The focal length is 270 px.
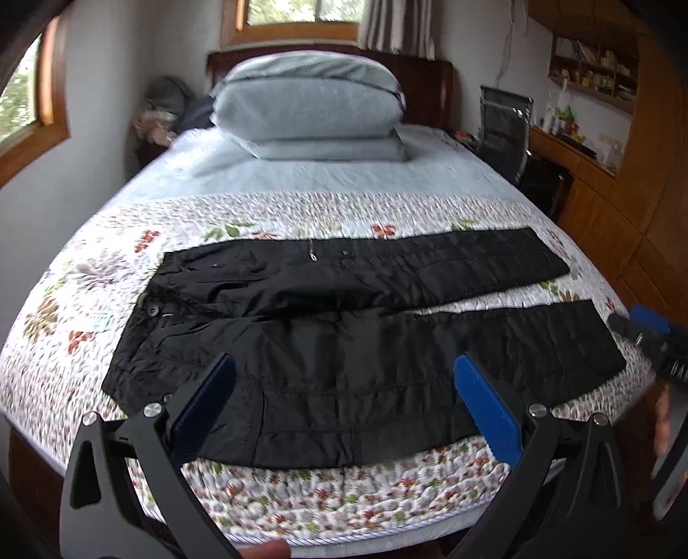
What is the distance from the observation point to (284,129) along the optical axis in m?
0.86

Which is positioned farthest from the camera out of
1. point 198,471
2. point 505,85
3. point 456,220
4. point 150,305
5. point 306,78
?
point 505,85

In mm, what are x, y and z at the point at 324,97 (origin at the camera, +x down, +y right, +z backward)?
(-692, -86, -804)

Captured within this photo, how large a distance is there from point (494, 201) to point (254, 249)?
0.81m

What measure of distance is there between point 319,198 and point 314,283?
40.3cm

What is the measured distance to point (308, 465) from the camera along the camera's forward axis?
0.22 meters

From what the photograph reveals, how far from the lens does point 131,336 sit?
0.27 metres

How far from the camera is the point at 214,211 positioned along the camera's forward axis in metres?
0.64

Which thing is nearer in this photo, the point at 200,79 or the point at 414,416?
the point at 414,416

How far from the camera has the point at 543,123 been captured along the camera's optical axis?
5.057 ft

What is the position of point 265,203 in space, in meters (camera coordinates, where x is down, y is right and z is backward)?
(-0.221, -0.227, -0.684)

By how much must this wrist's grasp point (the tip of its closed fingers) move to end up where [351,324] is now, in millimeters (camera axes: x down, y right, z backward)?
(25, 7, -252)

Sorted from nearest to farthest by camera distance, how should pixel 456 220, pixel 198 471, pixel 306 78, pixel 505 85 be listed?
pixel 198 471 < pixel 456 220 < pixel 306 78 < pixel 505 85

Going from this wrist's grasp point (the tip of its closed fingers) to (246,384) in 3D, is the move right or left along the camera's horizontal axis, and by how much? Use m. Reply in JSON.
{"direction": "left", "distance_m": 0.119}

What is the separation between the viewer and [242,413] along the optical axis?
250 mm

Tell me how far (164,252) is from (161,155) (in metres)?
1.01

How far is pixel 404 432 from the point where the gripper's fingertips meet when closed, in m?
0.21

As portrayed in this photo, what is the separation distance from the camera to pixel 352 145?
3.130 feet

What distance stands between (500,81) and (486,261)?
8.012 feet

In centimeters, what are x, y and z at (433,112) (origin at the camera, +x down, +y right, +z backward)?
(-138.0, 69.9, -172.5)

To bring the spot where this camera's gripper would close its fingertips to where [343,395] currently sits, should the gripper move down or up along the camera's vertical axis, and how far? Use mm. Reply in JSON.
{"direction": "down", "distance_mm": 99}

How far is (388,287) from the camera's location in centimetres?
43.3

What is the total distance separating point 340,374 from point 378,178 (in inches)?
28.96

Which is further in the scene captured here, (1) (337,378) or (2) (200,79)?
(2) (200,79)

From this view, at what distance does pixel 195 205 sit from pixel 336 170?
50.6 cm

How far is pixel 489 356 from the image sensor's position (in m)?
0.35

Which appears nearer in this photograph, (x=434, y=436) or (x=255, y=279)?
(x=434, y=436)
